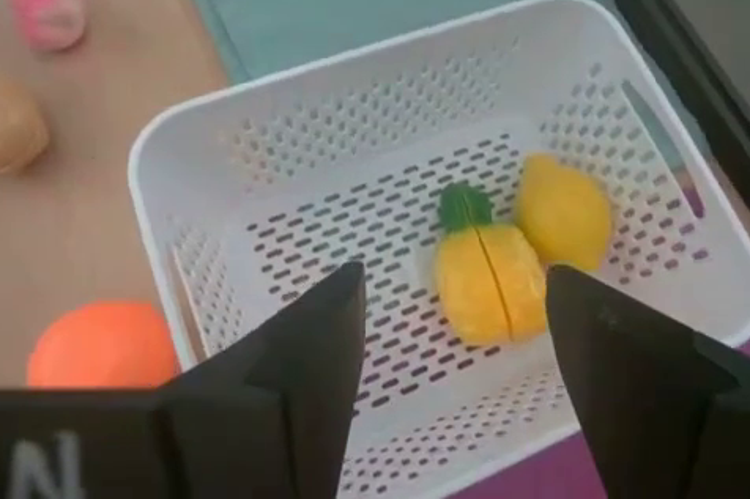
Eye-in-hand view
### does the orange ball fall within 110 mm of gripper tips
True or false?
false

